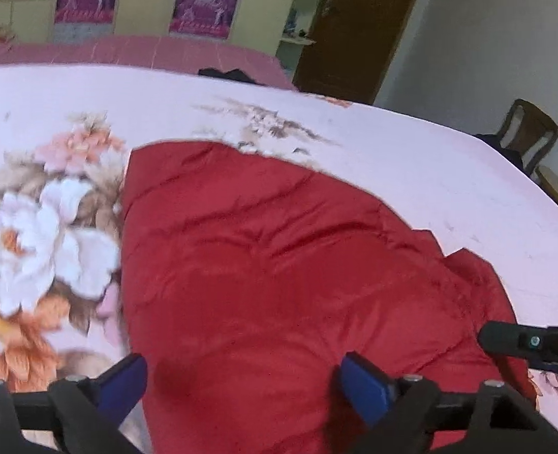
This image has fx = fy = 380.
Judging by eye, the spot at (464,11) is 2.39 metres from the camera.
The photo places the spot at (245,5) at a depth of 2.10 metres.
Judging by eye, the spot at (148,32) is 2.01 metres from the camera.
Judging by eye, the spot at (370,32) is 2.85 metres from the camera.
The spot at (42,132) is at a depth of 0.35 metres.
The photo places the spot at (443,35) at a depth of 2.63 metres.
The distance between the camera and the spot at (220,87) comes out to 0.59 metres.
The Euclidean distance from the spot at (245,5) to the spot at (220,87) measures 1.92 metres.
